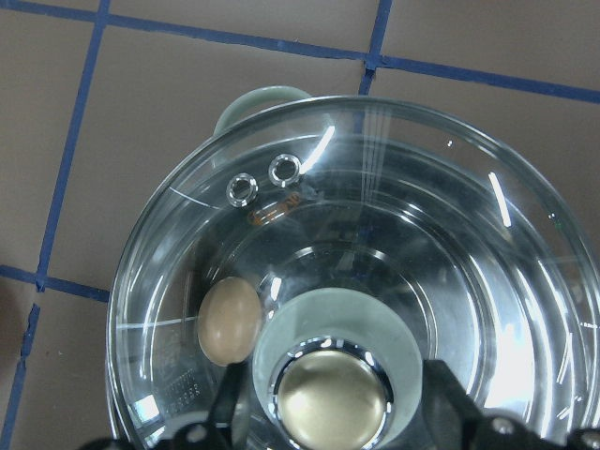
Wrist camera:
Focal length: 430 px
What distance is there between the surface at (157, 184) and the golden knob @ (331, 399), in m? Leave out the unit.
0.274
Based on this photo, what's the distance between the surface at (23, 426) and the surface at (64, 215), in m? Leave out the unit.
0.186
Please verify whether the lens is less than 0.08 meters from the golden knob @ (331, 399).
no
